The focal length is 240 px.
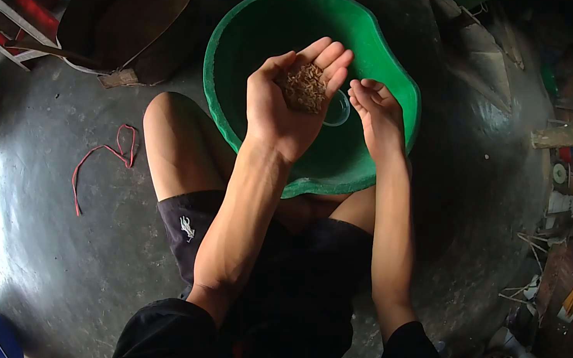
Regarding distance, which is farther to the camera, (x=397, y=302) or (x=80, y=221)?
(x=80, y=221)

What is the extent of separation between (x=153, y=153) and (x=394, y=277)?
0.459m

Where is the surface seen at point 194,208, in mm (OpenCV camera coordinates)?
(-153, 48, 375)

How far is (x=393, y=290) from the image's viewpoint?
0.324 metres

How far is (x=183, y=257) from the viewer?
359 mm

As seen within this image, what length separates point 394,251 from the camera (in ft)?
1.105

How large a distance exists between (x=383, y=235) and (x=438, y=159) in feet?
1.745

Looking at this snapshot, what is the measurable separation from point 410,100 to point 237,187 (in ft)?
1.492

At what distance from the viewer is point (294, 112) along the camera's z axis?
0.808 ft

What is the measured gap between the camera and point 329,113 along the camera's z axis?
20.62 inches

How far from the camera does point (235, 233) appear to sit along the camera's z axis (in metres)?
0.270

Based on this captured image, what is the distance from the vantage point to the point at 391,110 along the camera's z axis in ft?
1.049

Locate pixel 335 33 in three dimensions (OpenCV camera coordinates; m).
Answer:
(0.131, -0.374, 0.519)

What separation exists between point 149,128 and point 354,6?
51.8 cm

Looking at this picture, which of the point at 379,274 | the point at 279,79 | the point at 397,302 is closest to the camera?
the point at 279,79

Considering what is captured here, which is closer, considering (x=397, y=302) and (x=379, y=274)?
(x=397, y=302)

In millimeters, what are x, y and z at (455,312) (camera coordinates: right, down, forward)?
(863, 630, 816)

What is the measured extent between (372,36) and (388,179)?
0.356 m

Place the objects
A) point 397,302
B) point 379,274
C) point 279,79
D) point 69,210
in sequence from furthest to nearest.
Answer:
point 69,210 > point 379,274 > point 397,302 > point 279,79

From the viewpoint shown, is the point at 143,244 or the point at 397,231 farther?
the point at 143,244

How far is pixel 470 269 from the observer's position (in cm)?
79.7

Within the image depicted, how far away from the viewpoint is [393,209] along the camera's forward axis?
13.29 inches

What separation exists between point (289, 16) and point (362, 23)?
191 mm
